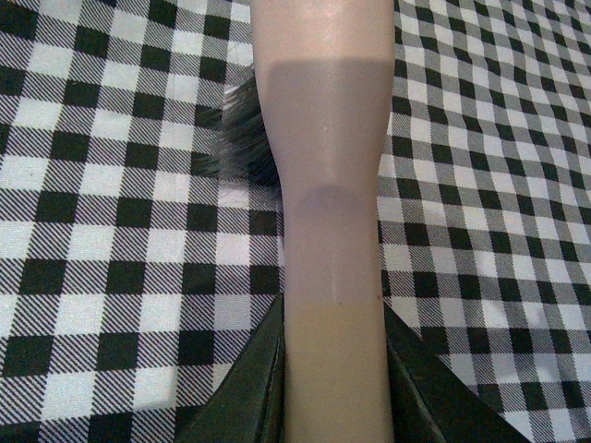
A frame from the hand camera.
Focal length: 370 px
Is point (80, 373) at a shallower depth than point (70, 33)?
yes
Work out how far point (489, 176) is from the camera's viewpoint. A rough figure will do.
About 0.18 m from the camera.
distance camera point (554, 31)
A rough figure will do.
I'd estimate 0.24 m.
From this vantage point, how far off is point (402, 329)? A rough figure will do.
That's 0.08 m.
